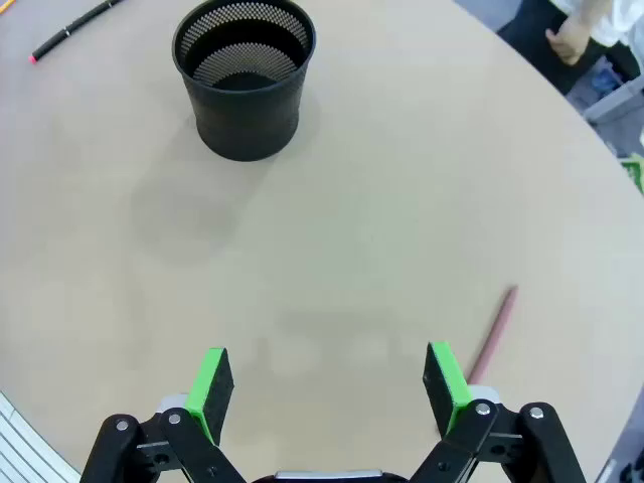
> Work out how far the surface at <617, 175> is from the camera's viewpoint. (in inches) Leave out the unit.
13.4
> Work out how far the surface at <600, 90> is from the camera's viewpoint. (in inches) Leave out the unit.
54.2
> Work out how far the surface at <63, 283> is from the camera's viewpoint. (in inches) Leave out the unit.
9.3
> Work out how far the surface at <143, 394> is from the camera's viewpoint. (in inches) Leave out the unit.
9.3
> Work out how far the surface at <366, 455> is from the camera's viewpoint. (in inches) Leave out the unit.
10.0
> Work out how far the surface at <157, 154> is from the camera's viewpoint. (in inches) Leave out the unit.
10.3
